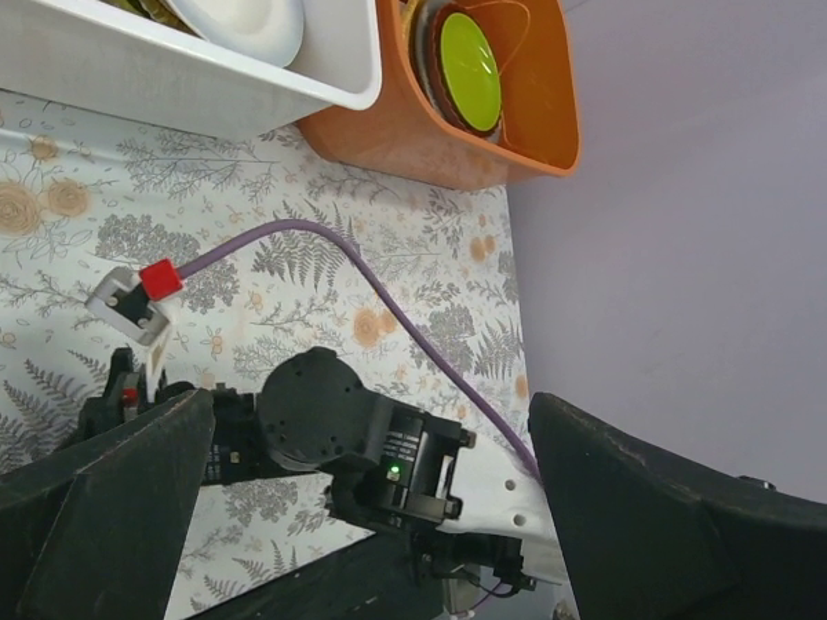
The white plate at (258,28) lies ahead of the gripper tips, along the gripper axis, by 38.0 centimeters.
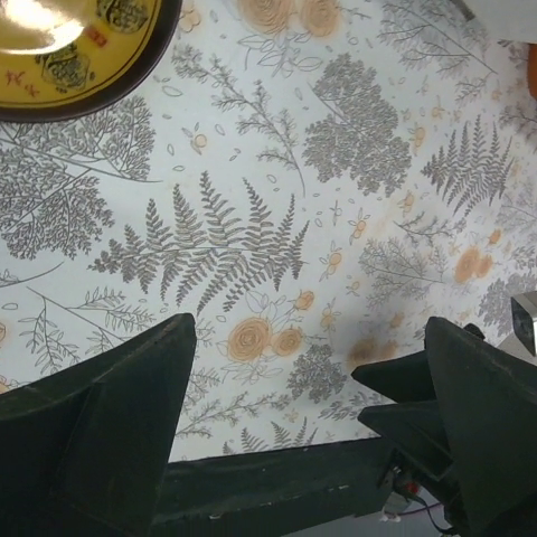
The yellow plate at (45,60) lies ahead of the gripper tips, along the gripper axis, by 12.2 centimeters.
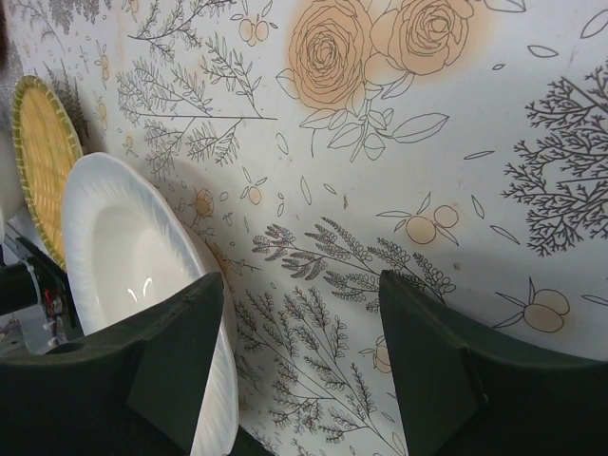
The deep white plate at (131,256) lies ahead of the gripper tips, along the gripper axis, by 8.1 centimeters.
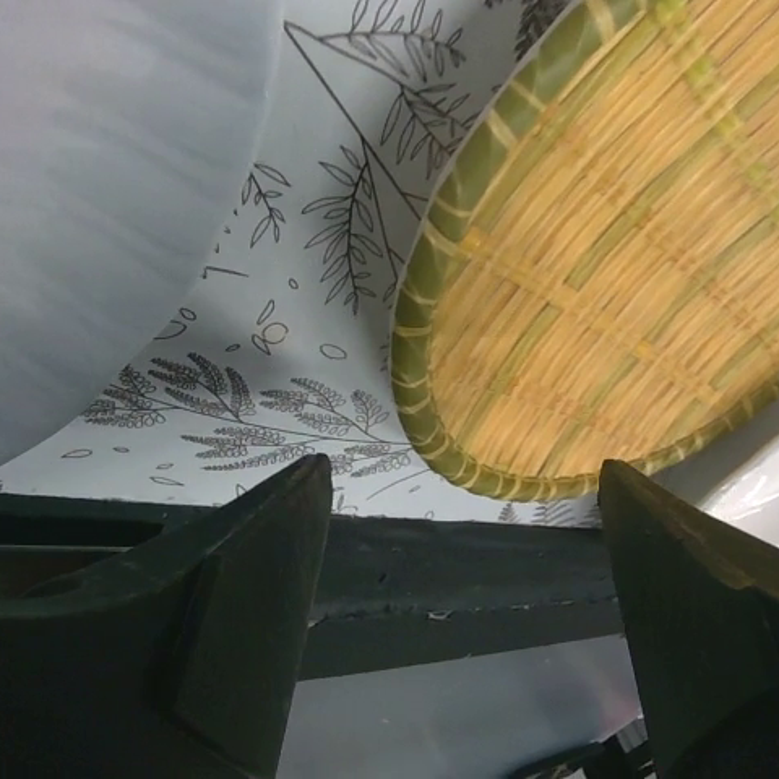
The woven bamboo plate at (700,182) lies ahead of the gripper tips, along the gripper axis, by 6.0 centimeters.
